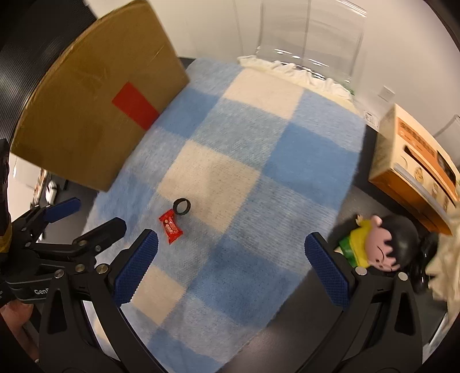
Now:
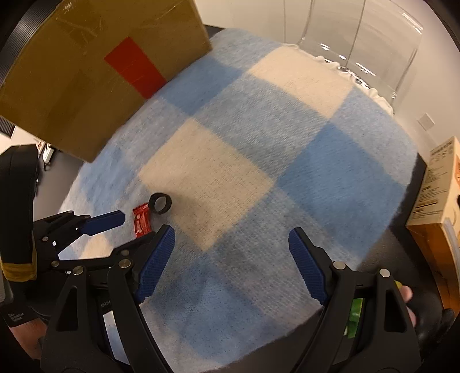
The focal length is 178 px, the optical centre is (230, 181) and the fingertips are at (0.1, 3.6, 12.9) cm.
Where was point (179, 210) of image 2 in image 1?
[198, 208]
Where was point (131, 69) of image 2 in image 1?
[132, 108]
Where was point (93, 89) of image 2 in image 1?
[104, 128]
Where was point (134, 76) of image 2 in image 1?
[136, 113]
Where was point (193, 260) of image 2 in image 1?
[216, 241]
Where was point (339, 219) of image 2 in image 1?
[311, 185]
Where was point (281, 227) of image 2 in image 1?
[272, 201]
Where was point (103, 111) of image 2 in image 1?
[114, 145]
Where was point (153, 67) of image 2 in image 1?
[149, 103]
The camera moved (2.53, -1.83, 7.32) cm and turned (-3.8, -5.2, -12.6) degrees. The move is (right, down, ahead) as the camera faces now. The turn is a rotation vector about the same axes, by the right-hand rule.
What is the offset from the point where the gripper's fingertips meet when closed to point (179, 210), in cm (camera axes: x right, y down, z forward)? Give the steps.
In image 1: (198, 208)
Lens distortion: small
With the camera's turn undone = (198, 208) rotated by (3.8, 5.2, 12.6) degrees = (211, 190)
Disparity in x = 211 - 179 = 32 px
Pixels from centre = 211 - 230 = -19 px
Depth = (focal length * move right - pixels from centre * move ahead) / disparity = (178 * 2.53 - (-19) * 7.32) / 32 = (450.34 - (-139.08)) / 32 = 589.42 / 32 = 18.4 cm
Right of the camera: about -5.5 cm
Down from the camera: about 3.1 cm
From the fingertips = (right, down, depth) - fingertips = (-5.5, 3.1, 18.4) - (0.1, 3.6, 12.9) = (-5.6, -0.5, 5.5) cm
Between the fingers? no
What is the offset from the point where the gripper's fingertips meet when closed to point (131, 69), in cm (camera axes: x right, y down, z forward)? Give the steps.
In image 1: (132, 108)
Lens distortion: too large to triangulate
Estimated depth: about 17.5 cm
Right of the camera: about -13.3 cm
Down from the camera: about -15.1 cm
From the fingertips = (right, down, depth) - fingertips = (-13.3, -15.1, 17.5) - (0.1, 3.6, 12.9) = (-13.4, -18.7, 4.6) cm
Between the fingers? no
